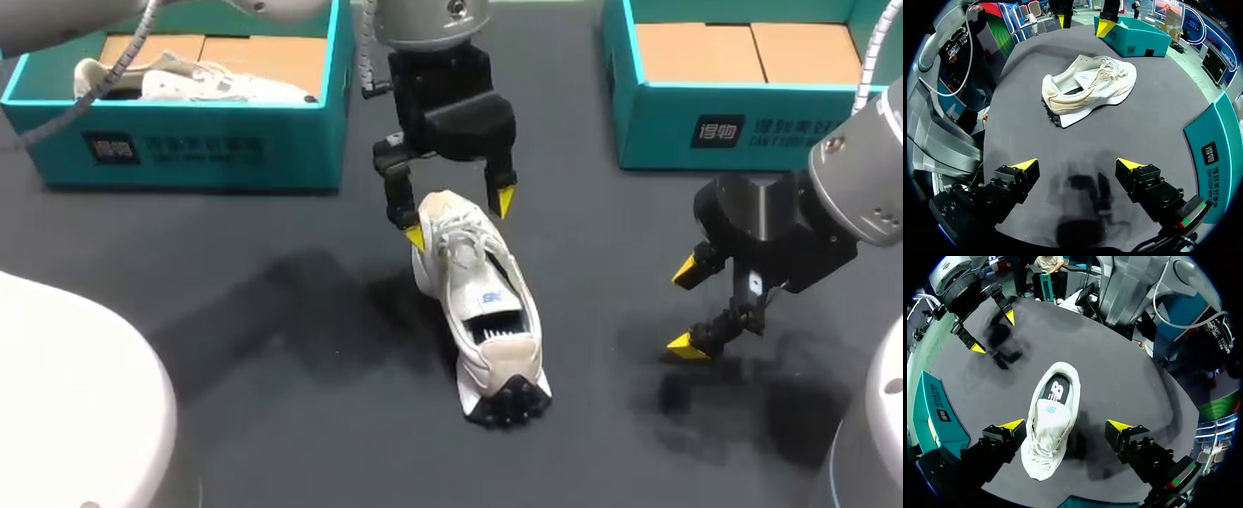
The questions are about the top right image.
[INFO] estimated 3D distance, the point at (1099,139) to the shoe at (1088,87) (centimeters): 11.8
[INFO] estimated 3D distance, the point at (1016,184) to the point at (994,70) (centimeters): 345.8
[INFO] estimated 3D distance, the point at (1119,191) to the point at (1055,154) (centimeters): 16.5
